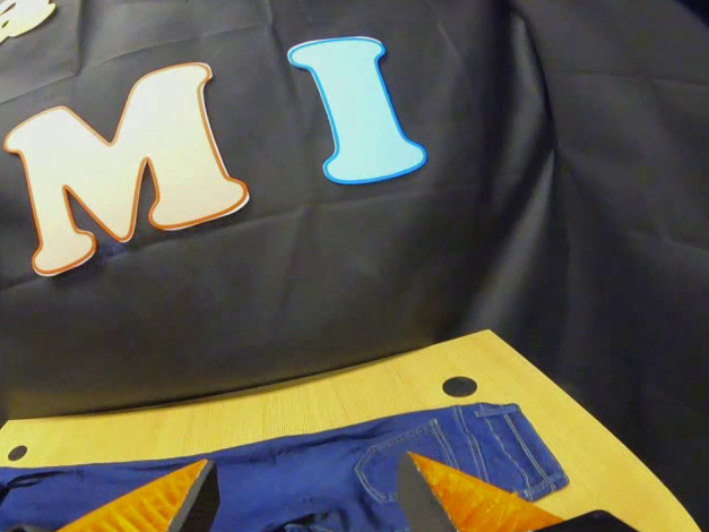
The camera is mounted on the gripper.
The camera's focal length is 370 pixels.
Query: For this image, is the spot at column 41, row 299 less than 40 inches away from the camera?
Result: yes
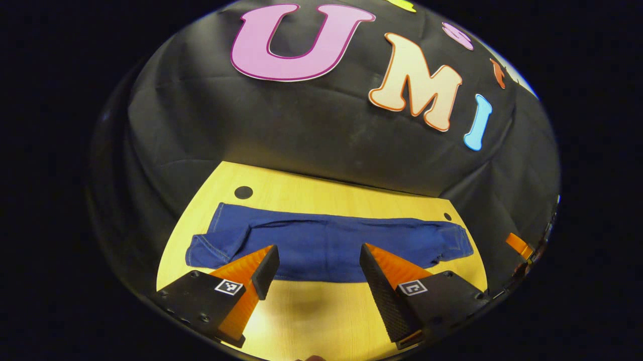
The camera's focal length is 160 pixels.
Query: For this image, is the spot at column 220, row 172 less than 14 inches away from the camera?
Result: no
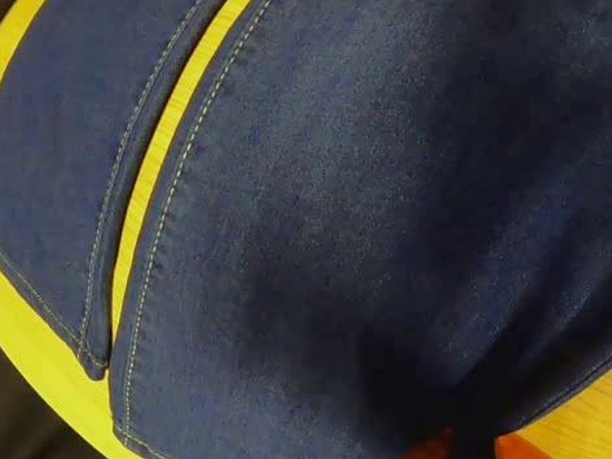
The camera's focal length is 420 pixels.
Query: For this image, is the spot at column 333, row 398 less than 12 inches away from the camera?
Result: yes
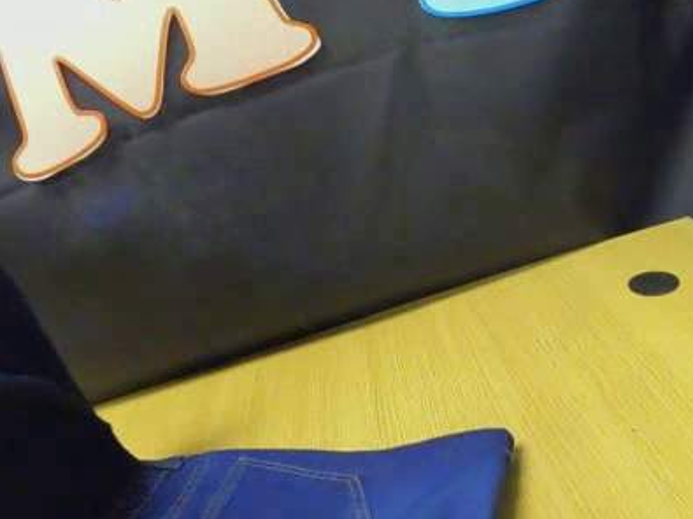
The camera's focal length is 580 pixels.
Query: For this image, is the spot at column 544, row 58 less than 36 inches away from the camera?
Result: yes
